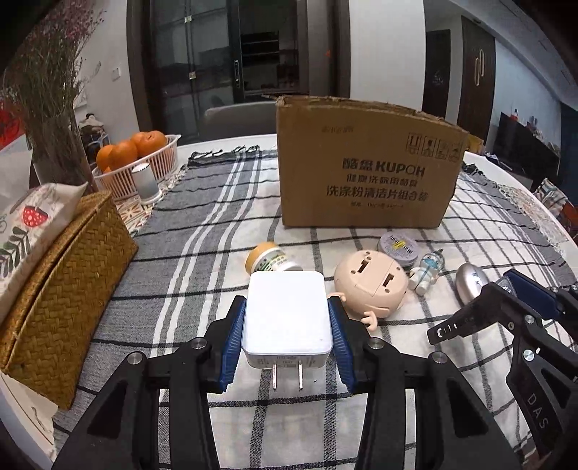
Checking the white plug charger at pixel <287, 315> against the point at <245, 392>, the farther from the camera turns out to be the point at <245, 392>.
The range from the camera to the point at <172, 126> is 140 cm.
A string stretched from the point at <172, 126> to the white plug charger at pixel <287, 315> would measure 185 cm.
The straight-line distance between the point at <245, 392> and the point at <305, 236> is 19 cm.
